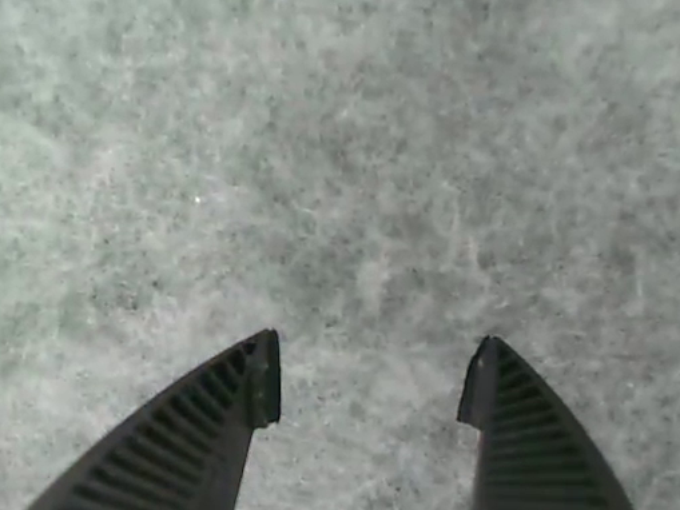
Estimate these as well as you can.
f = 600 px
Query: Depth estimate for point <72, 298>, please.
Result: 14.0 cm
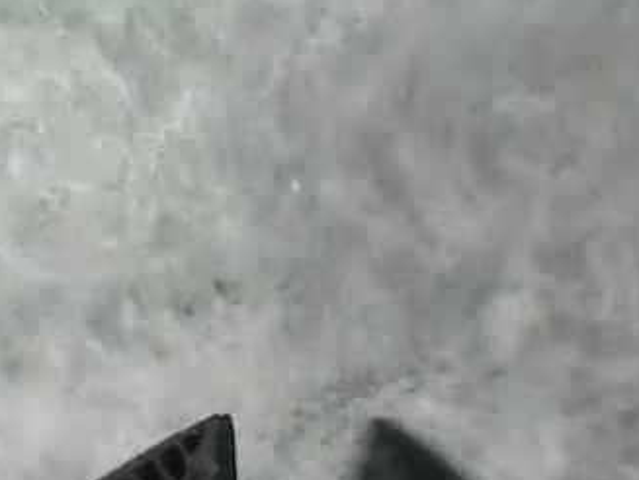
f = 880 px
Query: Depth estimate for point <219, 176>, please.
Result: 15.7 cm
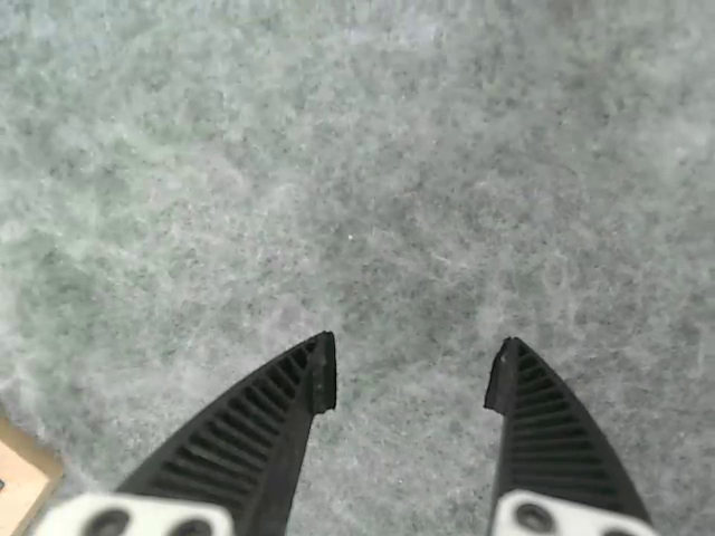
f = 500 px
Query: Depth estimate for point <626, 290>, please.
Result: 13.5 cm
